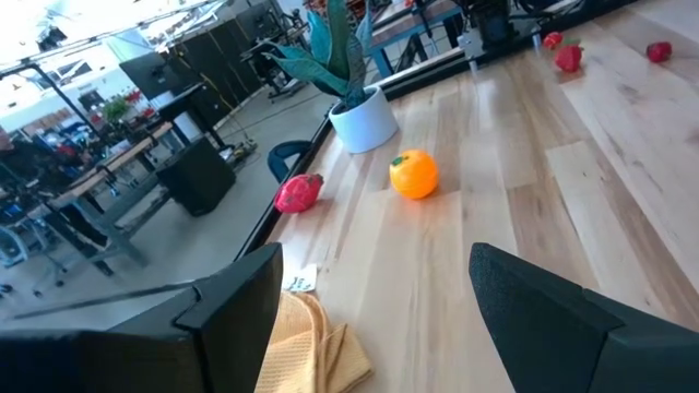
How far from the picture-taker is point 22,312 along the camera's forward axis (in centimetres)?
337.8

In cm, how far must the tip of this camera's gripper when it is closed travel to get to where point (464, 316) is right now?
17.1

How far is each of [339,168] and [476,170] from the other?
0.239 m

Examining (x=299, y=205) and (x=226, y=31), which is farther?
(x=226, y=31)

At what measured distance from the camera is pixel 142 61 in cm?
354.7

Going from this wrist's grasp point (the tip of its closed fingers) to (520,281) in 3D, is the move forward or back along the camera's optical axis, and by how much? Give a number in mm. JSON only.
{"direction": "back", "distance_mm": 29}

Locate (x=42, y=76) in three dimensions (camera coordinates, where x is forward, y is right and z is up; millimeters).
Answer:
(3252, -2883, 1148)

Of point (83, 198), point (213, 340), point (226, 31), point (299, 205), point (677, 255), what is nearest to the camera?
point (213, 340)

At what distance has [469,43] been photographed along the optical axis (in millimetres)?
679

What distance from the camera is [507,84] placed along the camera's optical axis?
20.50 inches

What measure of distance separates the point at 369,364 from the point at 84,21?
4.917 metres

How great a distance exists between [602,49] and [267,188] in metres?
2.811

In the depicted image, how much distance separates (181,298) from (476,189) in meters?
0.329

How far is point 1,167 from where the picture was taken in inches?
105.70

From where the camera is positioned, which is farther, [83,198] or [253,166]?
[253,166]

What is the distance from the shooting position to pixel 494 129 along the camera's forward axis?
0.435 meters

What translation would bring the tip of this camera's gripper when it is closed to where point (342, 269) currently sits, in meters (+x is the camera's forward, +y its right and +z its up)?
(0.248, -0.020, -0.050)

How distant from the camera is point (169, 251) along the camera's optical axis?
2946mm

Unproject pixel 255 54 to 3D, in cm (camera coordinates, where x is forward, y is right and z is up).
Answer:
(462.1, -127.7, 192.2)

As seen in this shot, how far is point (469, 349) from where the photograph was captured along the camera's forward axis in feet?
0.758

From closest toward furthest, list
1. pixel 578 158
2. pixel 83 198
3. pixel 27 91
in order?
pixel 578 158 → pixel 83 198 → pixel 27 91

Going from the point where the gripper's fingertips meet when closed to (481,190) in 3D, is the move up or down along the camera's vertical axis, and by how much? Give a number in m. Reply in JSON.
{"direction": "up", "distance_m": 0.029}

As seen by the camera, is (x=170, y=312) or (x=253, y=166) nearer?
(x=170, y=312)

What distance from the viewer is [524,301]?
0.080m

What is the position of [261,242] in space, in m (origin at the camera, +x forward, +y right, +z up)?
(0.477, -0.122, -0.057)

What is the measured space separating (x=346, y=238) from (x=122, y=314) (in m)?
2.684

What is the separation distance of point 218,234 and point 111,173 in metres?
0.956
